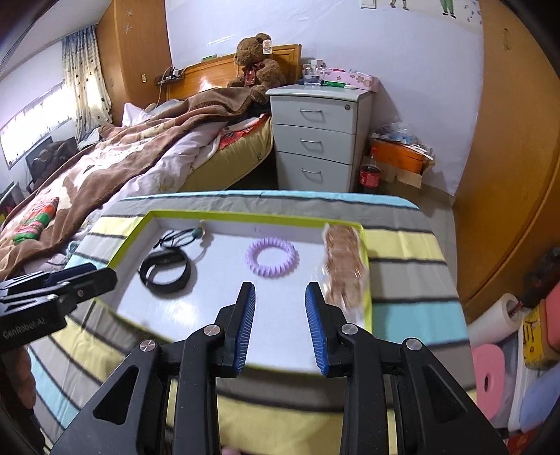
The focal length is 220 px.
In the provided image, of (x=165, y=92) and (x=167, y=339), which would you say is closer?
(x=167, y=339)

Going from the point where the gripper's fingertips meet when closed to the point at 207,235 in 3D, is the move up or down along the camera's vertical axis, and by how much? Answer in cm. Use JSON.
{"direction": "up", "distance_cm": 3.6}

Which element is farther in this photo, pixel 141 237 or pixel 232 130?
pixel 232 130

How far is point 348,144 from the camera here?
2.580 feet

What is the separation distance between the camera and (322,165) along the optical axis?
91.8 centimetres

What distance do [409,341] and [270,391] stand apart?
4.86 inches

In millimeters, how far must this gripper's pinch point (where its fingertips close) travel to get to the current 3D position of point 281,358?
69

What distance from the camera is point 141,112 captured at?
1321 mm

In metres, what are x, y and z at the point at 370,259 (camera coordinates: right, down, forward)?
(0.101, 0.026, 0.221)

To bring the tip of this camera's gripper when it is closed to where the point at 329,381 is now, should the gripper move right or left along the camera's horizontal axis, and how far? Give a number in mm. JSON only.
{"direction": "right", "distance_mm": 39}

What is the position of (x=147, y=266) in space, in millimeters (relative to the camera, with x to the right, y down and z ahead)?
(-152, 36, 216)

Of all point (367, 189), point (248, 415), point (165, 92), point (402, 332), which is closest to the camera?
point (248, 415)

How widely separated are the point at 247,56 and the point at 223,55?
2.055ft

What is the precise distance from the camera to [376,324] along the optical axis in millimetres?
168

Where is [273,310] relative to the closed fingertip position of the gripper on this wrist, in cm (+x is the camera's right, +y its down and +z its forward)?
(-0.6, 3.2, 5.9)

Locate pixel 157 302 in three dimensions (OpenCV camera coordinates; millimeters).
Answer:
(-128, 72, 195)

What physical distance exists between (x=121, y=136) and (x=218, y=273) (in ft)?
4.858

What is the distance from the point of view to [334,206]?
0.289 m

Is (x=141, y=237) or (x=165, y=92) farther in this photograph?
(x=165, y=92)

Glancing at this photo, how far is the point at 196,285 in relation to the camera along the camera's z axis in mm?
210

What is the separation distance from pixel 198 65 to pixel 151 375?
197.8cm

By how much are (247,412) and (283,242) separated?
0.175 metres

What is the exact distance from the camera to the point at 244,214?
23.9cm

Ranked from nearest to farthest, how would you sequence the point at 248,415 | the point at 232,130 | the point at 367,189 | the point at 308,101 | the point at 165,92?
the point at 248,415, the point at 308,101, the point at 232,130, the point at 367,189, the point at 165,92

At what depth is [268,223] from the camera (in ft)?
0.786

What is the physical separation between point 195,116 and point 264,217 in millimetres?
781

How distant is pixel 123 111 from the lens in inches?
58.58
